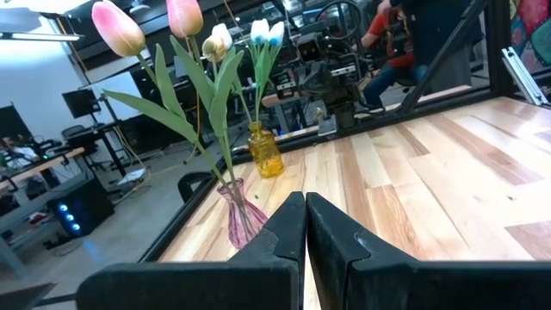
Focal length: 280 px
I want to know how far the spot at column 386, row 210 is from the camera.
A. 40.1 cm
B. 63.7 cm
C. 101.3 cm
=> A.
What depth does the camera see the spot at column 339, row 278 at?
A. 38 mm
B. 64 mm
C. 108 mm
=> B.
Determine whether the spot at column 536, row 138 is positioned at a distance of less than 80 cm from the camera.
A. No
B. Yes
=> B.
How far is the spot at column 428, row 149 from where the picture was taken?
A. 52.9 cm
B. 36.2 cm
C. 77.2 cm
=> A.
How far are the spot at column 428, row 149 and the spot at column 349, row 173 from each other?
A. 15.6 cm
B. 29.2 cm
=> A.
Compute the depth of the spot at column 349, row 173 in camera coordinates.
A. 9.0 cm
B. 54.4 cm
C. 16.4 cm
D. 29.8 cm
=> B.
